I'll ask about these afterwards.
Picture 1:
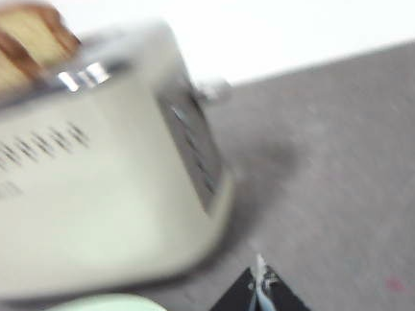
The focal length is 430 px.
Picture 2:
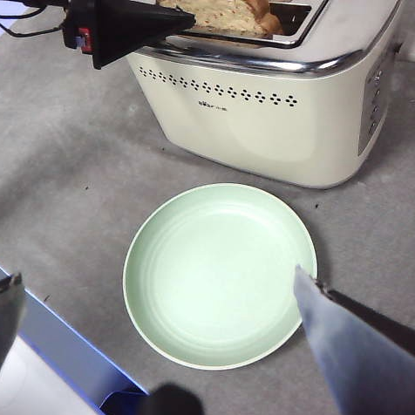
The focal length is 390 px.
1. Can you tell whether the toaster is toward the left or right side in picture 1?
Left
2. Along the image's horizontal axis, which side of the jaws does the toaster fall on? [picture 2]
Right
